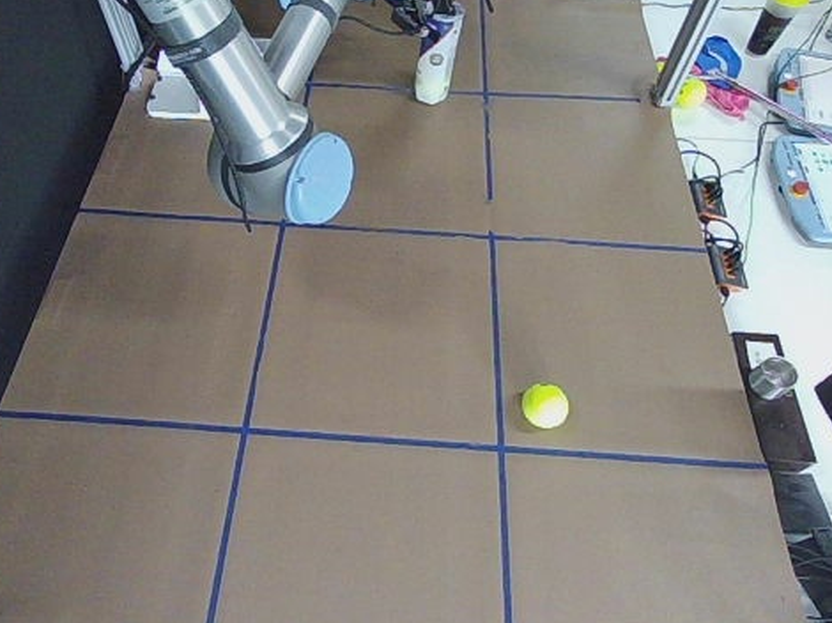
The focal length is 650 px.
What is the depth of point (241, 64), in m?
0.72
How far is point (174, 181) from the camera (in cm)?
131.4
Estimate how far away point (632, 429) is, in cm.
102.5
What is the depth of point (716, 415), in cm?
103.6
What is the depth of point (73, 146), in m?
1.44
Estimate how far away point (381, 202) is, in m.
1.28
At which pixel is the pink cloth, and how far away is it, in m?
(733, 101), 1.574 m
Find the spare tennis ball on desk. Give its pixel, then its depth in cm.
(693, 94), 155.1 cm
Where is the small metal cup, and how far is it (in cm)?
(774, 377), 108.5 cm
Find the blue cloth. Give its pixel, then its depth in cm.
(717, 53), 168.7 cm
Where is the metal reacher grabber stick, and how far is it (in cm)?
(774, 107), 155.9 cm
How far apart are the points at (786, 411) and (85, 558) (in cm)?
111.3
